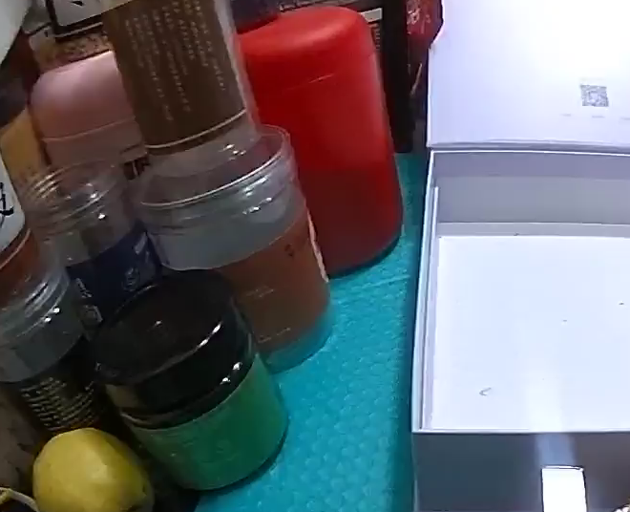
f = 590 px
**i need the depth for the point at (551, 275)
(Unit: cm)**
33.2 centimeters

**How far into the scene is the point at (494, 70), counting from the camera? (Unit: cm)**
37.9 centimeters

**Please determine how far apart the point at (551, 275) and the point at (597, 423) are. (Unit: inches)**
4.4 inches

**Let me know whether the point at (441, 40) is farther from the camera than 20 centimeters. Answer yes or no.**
yes

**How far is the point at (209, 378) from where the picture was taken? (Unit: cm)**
22.9 centimeters

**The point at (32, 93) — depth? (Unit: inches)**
12.1 inches

